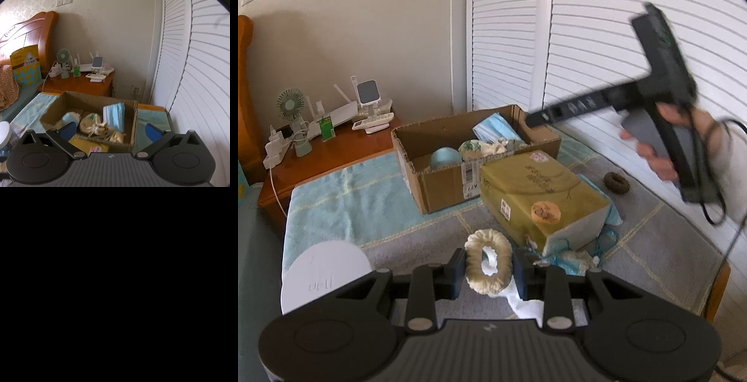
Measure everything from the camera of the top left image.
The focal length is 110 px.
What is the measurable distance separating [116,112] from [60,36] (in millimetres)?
905

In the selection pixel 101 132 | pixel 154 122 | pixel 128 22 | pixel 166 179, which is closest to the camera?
pixel 166 179

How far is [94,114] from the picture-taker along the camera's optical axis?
0.288 metres

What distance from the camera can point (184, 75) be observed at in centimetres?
27.0

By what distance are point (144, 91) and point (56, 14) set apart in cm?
103.9

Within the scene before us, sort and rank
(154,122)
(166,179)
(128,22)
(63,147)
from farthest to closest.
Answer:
(128,22) → (154,122) → (63,147) → (166,179)

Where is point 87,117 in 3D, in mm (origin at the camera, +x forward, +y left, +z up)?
(282, 66, -51)

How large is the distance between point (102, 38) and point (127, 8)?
31.9cm

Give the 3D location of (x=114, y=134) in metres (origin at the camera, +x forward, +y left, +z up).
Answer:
(0.234, -0.006, -0.083)

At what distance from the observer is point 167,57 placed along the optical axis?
20.70 inches

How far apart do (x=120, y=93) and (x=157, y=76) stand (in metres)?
0.384

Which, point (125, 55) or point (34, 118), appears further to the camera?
point (125, 55)

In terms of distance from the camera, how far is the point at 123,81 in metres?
0.918

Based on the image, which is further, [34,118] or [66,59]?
[66,59]

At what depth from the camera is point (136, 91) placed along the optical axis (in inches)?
37.24

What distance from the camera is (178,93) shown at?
1.000 ft

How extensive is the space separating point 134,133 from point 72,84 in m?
0.538

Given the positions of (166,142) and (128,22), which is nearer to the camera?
(166,142)

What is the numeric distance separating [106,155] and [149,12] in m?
0.887

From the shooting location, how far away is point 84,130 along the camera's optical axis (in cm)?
24.8

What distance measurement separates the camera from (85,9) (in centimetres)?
61.9

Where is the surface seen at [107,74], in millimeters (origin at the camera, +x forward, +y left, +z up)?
(734, 25, 170)

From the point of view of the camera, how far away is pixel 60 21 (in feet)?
2.246
